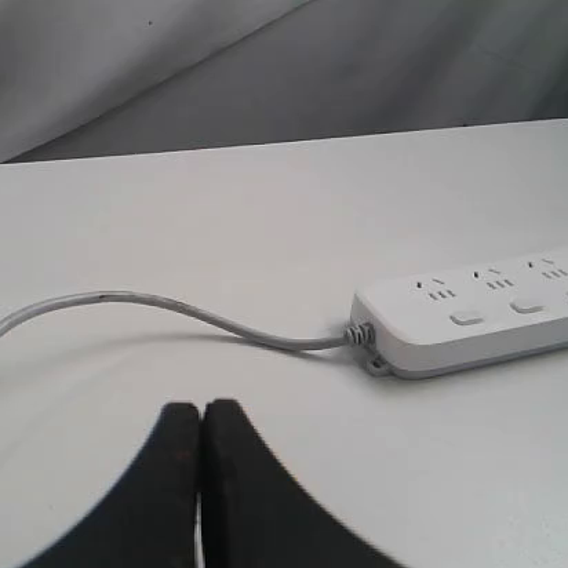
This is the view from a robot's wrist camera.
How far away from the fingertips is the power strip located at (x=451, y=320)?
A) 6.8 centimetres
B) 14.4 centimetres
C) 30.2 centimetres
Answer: C) 30.2 centimetres
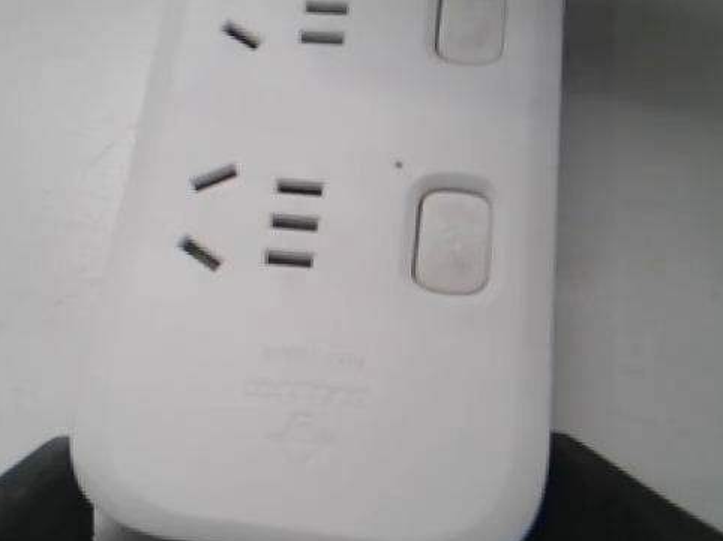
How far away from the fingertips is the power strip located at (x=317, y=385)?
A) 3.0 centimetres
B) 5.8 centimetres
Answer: A) 3.0 centimetres
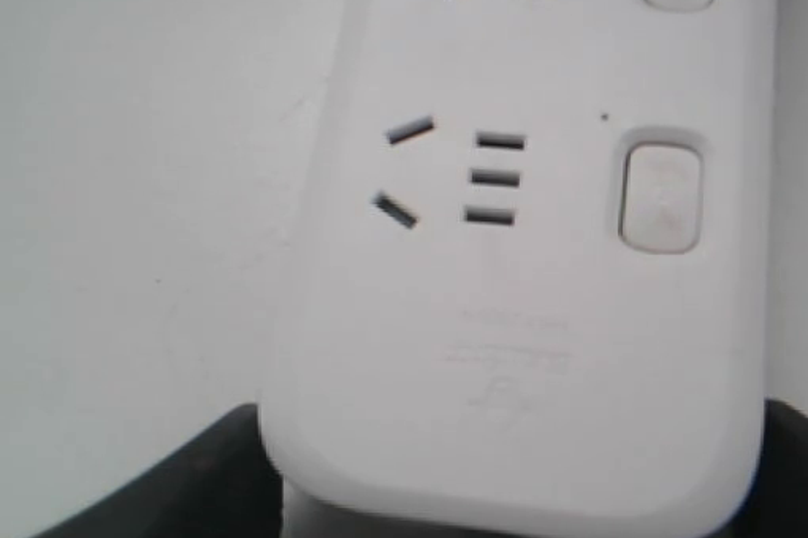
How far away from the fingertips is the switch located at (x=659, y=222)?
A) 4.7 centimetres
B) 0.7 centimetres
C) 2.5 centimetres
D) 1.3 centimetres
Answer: A) 4.7 centimetres
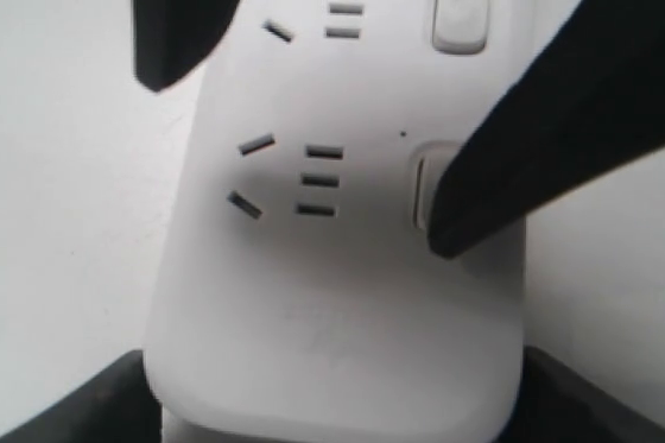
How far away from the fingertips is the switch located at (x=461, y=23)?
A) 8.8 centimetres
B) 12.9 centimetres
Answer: A) 8.8 centimetres
